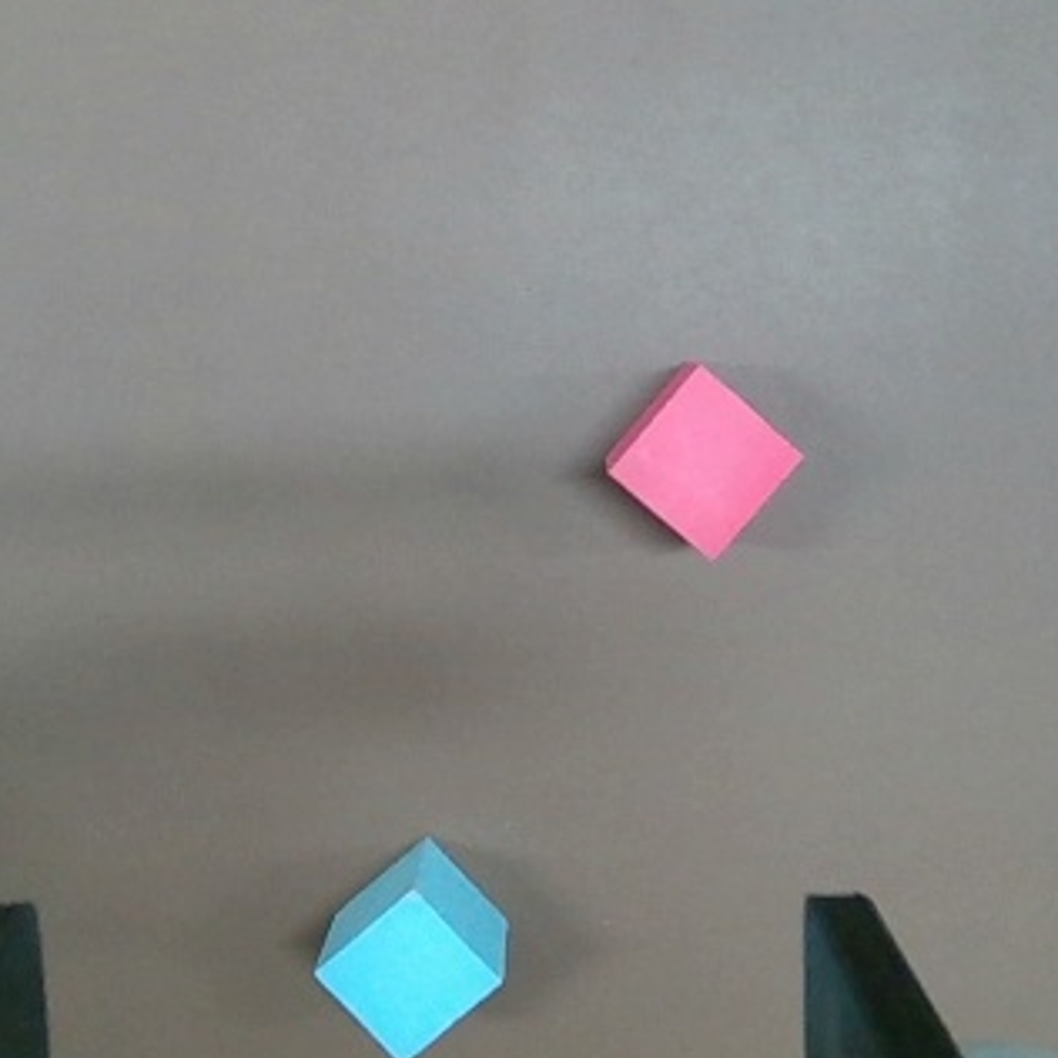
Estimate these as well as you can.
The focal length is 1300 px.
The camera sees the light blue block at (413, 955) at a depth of 0.567 m.
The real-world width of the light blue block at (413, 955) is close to 0.078 m.
